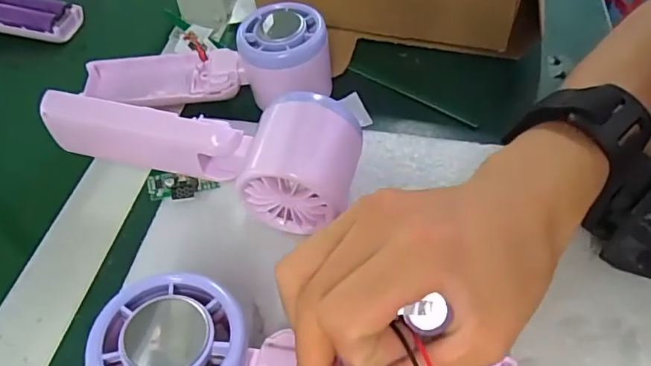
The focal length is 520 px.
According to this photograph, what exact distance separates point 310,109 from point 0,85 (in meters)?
0.40

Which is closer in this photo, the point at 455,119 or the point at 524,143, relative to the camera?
the point at 524,143

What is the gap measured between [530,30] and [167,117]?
25.5cm

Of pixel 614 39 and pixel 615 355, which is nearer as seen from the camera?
pixel 615 355

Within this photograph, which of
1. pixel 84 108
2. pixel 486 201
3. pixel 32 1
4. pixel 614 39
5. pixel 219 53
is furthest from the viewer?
pixel 32 1

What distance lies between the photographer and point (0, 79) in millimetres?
502

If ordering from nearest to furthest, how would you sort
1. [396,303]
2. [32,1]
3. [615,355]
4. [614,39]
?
[396,303] → [615,355] → [614,39] → [32,1]

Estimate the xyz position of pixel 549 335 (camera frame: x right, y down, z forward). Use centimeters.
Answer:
(10.3, 7.0, 24.1)

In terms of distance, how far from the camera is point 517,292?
0.19 metres

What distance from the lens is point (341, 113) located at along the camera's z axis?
26.9cm

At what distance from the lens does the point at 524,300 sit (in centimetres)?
19.3

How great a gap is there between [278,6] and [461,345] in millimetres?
243

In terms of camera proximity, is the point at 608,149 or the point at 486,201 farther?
the point at 608,149

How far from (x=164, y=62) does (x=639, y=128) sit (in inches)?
11.44

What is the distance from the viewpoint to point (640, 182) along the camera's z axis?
251 millimetres

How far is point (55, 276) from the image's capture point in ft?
0.93

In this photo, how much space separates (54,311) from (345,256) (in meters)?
0.17

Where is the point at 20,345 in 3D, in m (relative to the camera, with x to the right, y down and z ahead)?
(-0.151, 0.080, 0.258)

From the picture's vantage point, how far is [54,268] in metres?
0.29

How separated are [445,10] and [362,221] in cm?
23.3

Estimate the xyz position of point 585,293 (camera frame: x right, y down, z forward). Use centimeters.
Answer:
(12.6, 5.4, 25.4)

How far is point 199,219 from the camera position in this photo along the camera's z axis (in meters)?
0.29

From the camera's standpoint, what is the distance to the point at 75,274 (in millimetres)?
285
